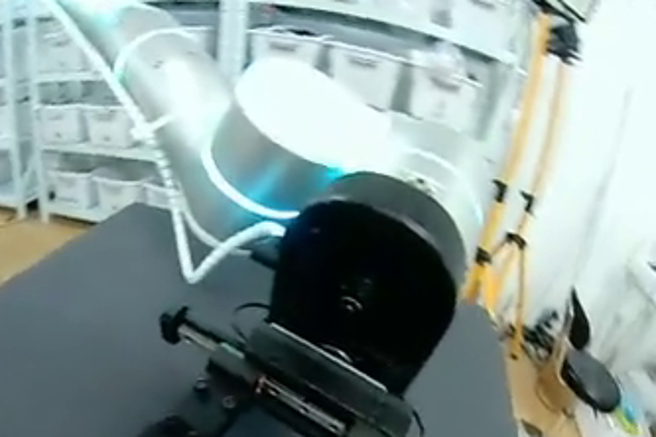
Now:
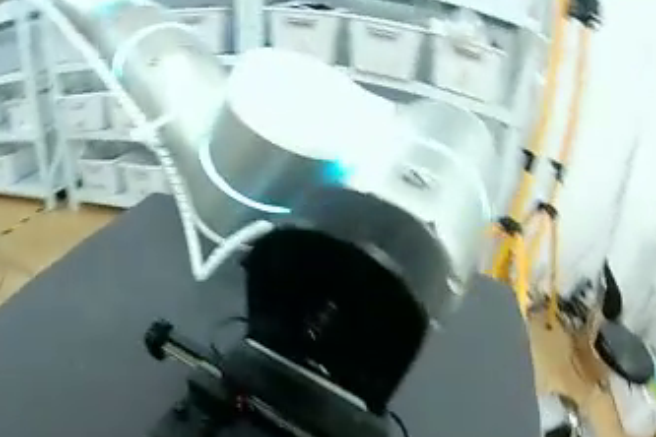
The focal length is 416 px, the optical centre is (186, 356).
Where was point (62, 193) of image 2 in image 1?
[33, 204]
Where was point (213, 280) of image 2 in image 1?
[204, 284]
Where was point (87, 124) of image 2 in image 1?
[64, 136]
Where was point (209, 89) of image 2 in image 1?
[210, 94]
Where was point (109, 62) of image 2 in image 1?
[111, 63]
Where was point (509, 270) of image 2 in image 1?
[476, 299]
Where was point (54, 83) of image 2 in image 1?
[33, 92]
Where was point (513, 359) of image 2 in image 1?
[485, 368]
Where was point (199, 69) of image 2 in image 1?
[201, 75]
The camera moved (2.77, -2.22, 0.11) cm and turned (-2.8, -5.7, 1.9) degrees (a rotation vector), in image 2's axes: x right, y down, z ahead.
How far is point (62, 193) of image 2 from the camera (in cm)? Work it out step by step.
Match in image 1: (33, 204)
Lens distortion: too large to triangulate
Depth ≈ 255.9 cm
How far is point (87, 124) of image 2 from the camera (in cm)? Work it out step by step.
Match in image 1: (64, 136)
Lens distortion: too large to triangulate
Depth ≈ 197.6 cm
